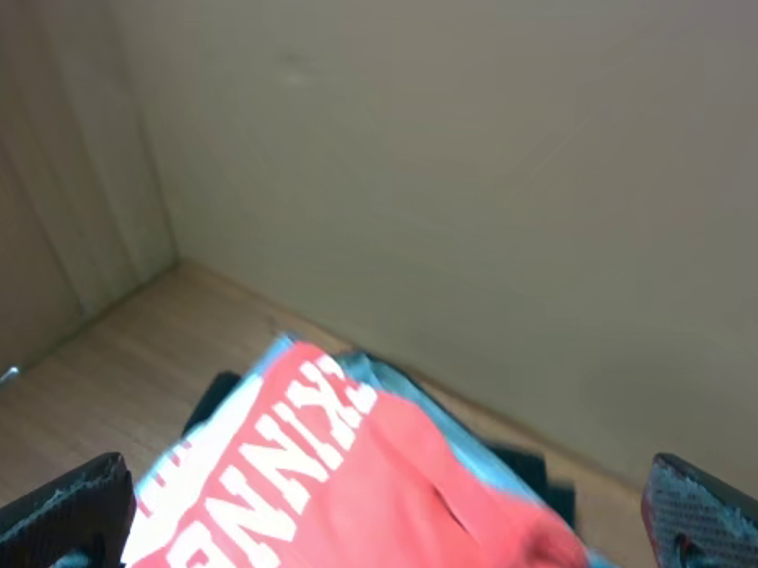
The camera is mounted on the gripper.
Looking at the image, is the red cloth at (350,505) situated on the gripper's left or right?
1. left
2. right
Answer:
1
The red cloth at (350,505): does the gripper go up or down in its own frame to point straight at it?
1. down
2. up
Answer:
1
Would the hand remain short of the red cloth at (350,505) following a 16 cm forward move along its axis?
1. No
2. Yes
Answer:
1
